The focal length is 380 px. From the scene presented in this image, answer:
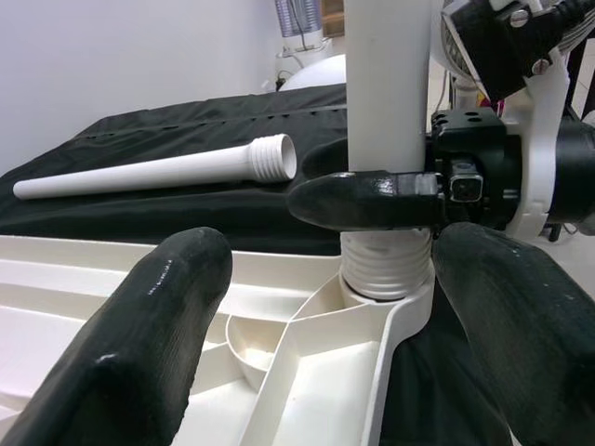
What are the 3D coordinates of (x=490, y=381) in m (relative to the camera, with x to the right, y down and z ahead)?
(0.037, 0.032, 0.074)

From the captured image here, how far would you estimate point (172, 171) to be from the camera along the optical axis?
0.346m

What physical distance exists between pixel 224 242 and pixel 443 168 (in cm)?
11.1

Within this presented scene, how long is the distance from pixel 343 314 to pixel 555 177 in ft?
0.381

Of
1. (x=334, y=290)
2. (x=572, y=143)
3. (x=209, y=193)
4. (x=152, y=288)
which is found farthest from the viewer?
(x=209, y=193)

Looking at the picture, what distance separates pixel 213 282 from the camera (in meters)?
0.086

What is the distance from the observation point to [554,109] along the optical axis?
14.2 centimetres

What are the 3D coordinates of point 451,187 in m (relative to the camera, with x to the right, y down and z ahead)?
(0.062, -0.014, 0.155)

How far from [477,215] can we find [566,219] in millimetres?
37

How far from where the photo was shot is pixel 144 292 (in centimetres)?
6.5

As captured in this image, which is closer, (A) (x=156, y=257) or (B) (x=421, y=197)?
(A) (x=156, y=257)

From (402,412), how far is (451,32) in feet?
0.611

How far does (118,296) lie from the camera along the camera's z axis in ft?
0.210

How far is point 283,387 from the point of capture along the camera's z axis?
0.188 m

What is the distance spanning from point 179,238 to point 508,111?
144 millimetres

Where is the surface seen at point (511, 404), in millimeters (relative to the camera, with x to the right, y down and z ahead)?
(39, 33, 68)

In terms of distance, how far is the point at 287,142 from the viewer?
1.096 feet

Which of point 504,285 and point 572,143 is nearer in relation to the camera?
point 504,285

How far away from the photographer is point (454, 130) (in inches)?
6.38

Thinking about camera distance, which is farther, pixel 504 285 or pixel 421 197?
pixel 421 197

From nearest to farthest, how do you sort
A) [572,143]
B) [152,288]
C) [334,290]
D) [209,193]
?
1. [152,288]
2. [572,143]
3. [334,290]
4. [209,193]

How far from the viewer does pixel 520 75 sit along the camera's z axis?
0.137 metres

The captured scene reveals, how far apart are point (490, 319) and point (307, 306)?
0.147 metres
